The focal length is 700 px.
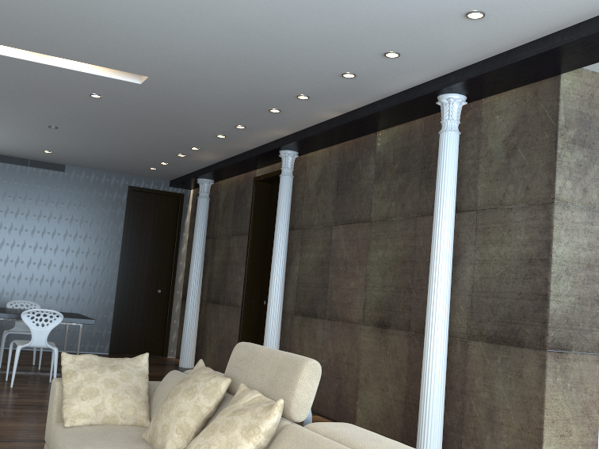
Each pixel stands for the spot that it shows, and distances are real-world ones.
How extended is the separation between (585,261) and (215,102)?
11.8ft

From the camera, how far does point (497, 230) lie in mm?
5353

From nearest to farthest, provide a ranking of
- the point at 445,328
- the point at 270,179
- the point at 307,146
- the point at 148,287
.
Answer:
1. the point at 445,328
2. the point at 307,146
3. the point at 270,179
4. the point at 148,287

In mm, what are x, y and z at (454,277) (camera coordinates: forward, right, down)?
(5727, 1241, 426)

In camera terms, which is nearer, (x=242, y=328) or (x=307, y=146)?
(x=307, y=146)

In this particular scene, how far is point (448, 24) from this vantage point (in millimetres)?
4493

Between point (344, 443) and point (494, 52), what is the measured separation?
3287 mm

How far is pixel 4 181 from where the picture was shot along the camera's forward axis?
35.3 feet

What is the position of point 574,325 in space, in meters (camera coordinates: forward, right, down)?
(4.92, 1.87, 0.69)

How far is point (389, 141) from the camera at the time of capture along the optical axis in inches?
269

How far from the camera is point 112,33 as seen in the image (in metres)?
5.10

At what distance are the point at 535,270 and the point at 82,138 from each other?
6.16 metres

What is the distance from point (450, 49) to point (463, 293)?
190 centimetres

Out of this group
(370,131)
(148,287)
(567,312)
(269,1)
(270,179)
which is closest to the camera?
(269,1)

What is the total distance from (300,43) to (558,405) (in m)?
3.05

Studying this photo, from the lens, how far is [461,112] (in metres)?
5.91

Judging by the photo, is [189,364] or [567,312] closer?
[567,312]

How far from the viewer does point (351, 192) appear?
24.1 ft

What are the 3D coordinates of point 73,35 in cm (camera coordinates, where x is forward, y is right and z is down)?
(520, -170, -143)

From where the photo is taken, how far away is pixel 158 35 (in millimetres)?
5064

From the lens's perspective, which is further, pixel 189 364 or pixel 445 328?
pixel 189 364

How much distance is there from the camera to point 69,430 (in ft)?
12.2

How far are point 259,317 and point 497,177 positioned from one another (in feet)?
16.1
